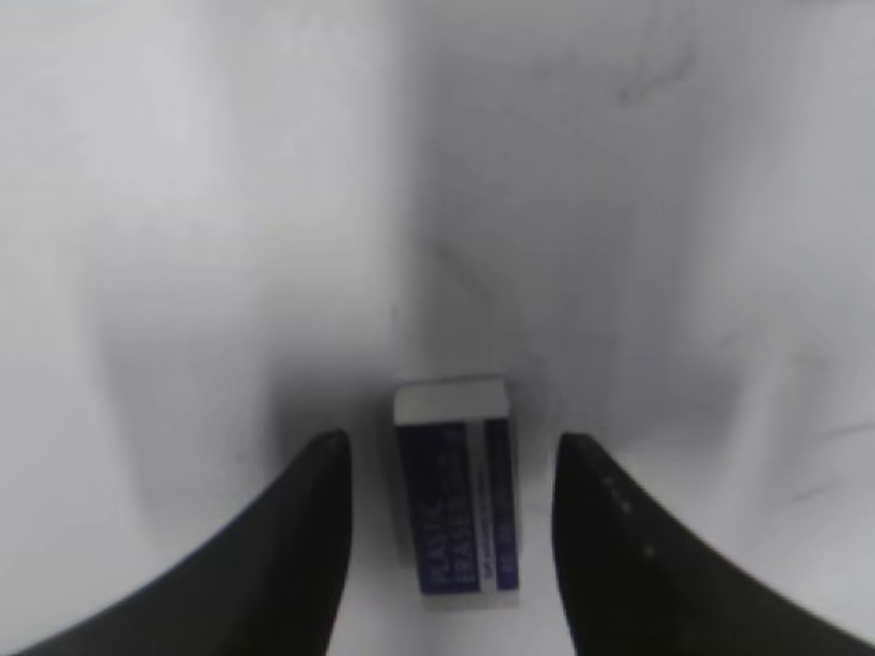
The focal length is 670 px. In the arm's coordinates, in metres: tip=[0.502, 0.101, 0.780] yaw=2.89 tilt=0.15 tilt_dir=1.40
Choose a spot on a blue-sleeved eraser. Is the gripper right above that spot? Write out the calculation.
Blue-sleeved eraser: pixel (460, 491)
Where the gripper would land: (450, 480)
Gap right in the picture ≈ 0.001 m
Gap up in the picture ≈ 0.000 m
Picture right, in the arm's axes = (cos(yaw), sin(yaw)) = (cos(2.89), sin(2.89)) = (-0.969, 0.249)
Picture up, in the arm's axes = (-sin(yaw), cos(yaw)) = (-0.249, -0.969)
Move = gap right × picture right + gap up × picture up = 0.001 × (-0.969, 0.249) + 0.000 × (-0.249, -0.969) = (-0.001, 0.000) m
New position = tip + move = (0.502, 0.101) + (-0.001, 0.000) = (0.501, 0.101) m
Distance to move = √((-0.001)² + 0.000²) = 0.001 m
Lined up (within 0.02 m)? 0.001 < 0.02, so yes
